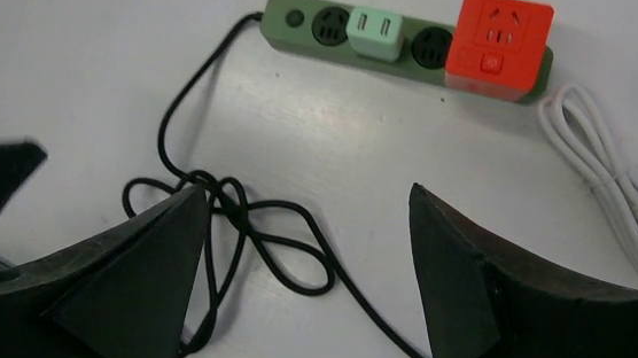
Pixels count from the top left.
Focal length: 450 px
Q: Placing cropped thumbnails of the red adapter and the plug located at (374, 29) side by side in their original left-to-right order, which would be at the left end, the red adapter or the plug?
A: the plug
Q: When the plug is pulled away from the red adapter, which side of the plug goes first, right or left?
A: left
